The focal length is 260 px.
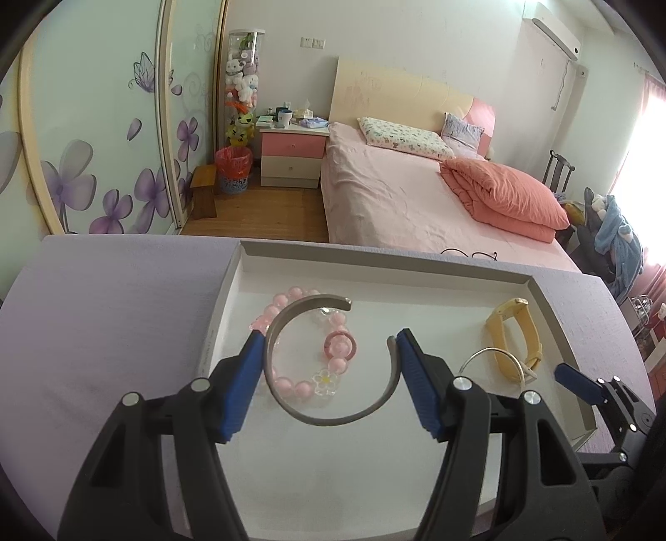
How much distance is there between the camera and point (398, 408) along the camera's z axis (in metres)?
0.154

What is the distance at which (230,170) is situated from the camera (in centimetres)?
149.1

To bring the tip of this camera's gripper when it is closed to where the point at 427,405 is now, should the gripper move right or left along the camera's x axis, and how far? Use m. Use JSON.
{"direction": "right", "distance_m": 0.031}

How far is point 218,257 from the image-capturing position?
0.746 ft

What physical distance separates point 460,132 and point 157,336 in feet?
7.440

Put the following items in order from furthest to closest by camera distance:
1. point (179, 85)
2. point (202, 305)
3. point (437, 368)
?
point (179, 85)
point (202, 305)
point (437, 368)

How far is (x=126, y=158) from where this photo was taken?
0.691 metres

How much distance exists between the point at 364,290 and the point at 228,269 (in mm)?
114

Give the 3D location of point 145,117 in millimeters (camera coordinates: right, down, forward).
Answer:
(-810, -676, 736)

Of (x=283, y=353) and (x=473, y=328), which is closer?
(x=283, y=353)

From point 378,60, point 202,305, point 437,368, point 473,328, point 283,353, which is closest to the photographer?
point 437,368

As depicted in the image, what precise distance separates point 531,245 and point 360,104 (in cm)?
151.9

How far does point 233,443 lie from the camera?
12.0 cm

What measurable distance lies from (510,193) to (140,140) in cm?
167.2

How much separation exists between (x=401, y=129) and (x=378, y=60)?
0.620 meters

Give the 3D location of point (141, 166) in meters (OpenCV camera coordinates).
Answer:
(-0.833, -0.461, 0.818)

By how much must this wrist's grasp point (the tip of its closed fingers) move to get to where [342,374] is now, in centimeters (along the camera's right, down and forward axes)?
(0.8, 3.6, 3.7)

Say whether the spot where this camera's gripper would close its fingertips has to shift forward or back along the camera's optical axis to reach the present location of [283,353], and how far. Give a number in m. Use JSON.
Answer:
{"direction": "forward", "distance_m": 0.038}

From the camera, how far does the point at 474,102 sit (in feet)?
5.246

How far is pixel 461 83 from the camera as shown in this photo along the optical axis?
4.995 ft

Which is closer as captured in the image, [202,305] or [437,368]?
[437,368]

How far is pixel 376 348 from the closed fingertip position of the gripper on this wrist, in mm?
69

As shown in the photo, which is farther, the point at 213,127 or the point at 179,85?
the point at 213,127

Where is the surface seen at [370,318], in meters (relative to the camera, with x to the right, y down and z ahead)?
(0.032, 0.038, 0.205)

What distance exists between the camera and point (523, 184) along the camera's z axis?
976 millimetres

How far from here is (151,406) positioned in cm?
5.8

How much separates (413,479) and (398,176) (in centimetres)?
128.1
